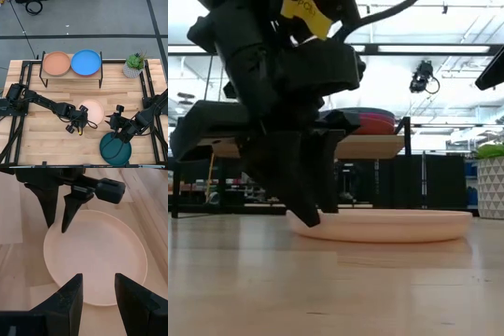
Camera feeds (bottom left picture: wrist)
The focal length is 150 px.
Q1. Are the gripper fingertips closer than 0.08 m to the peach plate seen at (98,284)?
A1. no

